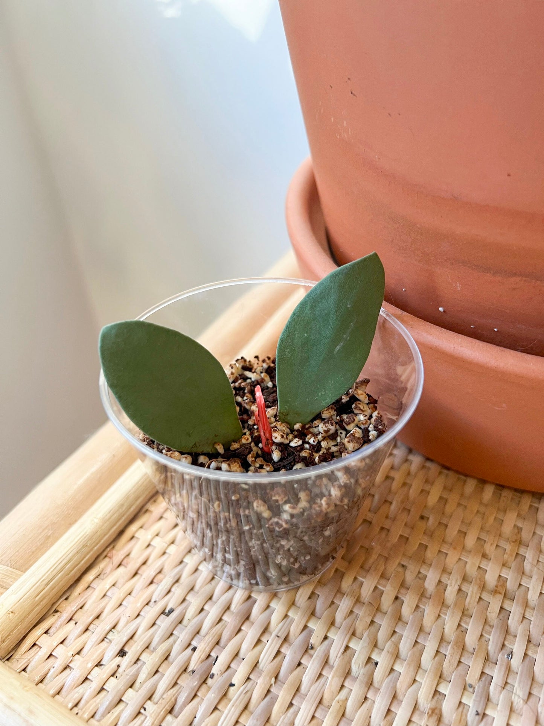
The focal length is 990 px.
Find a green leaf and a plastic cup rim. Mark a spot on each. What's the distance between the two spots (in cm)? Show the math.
Green leaf: pixel (328, 339), depth ≈ 30.7 cm
Plastic cup rim: pixel (277, 473), depth ≈ 27.6 cm
Gap in the image plane ≈ 4.1 cm
Depth gap = 30.7 - 27.6 = 3.1 cm
Total distance = √(gap in the image plane² + depth gap²) = √(4.1² + 3.1²) = 5.1 cm
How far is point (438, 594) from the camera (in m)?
0.318
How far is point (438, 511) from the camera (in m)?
0.342
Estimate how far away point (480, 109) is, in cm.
25.8
